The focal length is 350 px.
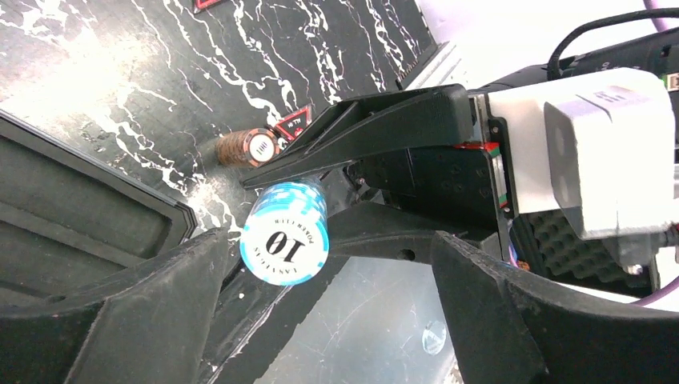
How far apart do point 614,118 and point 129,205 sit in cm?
33.1

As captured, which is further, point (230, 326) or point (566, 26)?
point (566, 26)

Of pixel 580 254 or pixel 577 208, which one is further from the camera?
pixel 580 254

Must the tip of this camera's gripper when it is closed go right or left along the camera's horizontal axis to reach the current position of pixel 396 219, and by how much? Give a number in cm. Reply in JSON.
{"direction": "right", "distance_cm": 3.8}

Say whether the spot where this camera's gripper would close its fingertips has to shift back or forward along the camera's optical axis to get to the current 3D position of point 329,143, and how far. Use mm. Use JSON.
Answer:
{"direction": "forward", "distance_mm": 21}

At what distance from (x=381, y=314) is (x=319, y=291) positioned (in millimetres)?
144

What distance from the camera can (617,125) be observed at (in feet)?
0.32

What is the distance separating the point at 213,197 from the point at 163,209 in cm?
8.2

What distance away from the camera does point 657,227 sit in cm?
10.4

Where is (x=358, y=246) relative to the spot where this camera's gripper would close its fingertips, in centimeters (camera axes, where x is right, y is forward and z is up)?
(1.6, 3.9, -1.0)

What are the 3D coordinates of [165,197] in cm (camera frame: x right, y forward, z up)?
(-14.9, 30.5, -0.2)

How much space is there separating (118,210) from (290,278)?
0.22m

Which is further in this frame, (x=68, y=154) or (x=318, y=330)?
(x=318, y=330)

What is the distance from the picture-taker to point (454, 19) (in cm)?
64.5

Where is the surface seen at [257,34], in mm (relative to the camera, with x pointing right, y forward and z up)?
(-91, 415, 195)

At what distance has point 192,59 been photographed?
367 mm

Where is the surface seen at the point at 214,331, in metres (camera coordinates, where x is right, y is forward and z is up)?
(-0.135, 0.391, -0.155)

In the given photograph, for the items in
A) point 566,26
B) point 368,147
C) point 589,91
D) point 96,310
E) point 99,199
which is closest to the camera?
point 96,310

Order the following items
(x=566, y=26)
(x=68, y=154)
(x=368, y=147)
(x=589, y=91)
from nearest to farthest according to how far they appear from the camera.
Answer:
(x=589, y=91) < (x=368, y=147) < (x=68, y=154) < (x=566, y=26)

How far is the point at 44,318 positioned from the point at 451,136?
136mm

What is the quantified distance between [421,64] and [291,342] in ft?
1.68

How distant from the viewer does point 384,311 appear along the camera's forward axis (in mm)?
571

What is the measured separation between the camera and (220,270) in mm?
142

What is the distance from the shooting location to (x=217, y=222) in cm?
38.9

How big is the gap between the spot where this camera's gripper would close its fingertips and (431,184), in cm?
6.8

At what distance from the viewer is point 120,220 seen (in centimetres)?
30.1

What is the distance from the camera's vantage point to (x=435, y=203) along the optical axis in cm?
18.7
